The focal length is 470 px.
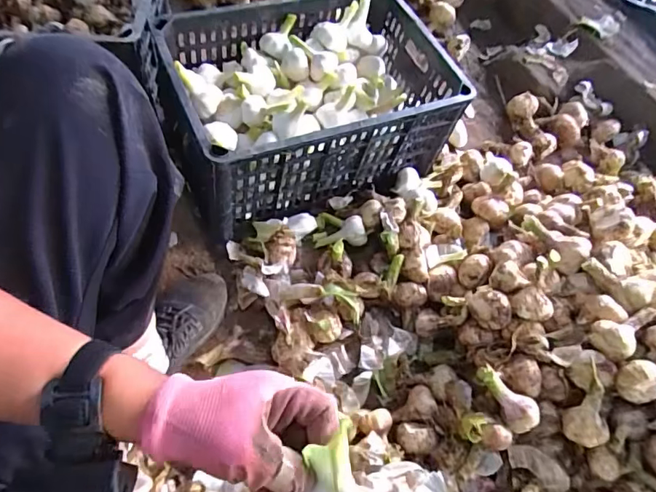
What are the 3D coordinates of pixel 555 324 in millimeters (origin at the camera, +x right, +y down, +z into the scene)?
(316, 108, 680)

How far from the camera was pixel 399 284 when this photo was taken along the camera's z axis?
752mm

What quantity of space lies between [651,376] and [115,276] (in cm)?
62.4

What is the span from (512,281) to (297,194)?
34.9cm

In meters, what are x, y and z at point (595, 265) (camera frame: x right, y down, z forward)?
(0.368, 0.025, 0.673)

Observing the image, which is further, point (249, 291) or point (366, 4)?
point (366, 4)

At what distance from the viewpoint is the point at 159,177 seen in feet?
1.44

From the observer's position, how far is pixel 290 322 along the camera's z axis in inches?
27.67

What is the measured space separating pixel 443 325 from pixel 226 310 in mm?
337

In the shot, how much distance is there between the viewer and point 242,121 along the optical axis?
2.375 ft

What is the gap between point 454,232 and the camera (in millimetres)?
805

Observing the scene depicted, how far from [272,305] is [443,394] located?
284 millimetres

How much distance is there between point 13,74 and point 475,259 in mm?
639

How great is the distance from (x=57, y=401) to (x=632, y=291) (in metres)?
0.68

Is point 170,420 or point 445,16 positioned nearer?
point 170,420

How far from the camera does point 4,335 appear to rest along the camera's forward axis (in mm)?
298

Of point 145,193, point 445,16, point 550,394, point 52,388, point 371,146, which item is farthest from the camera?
point 445,16

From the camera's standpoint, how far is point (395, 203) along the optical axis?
0.78 meters

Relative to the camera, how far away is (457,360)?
71.9 cm

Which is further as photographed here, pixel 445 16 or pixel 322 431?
pixel 445 16

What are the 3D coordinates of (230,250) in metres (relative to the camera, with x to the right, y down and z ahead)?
(-0.162, 0.007, 0.767)

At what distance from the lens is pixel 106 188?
15.51 inches

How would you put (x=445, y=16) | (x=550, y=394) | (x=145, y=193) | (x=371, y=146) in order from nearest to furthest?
1. (x=145, y=193)
2. (x=550, y=394)
3. (x=371, y=146)
4. (x=445, y=16)
